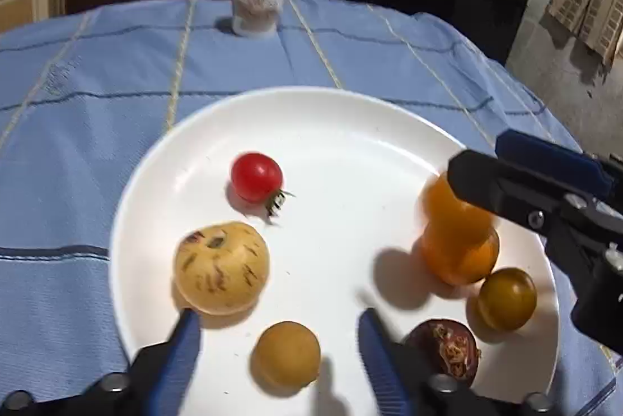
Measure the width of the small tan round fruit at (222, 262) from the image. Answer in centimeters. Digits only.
3.9
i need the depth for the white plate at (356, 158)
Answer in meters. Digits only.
0.235
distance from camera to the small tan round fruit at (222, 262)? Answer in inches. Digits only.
5.2
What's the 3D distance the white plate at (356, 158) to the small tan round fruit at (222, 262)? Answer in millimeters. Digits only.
143
